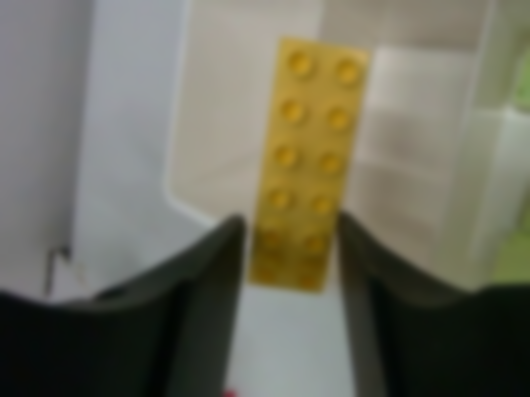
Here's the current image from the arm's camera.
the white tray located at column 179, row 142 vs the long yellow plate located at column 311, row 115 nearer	The long yellow plate.
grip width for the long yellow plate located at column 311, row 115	31 millimeters.
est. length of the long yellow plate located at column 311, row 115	91 millimeters.
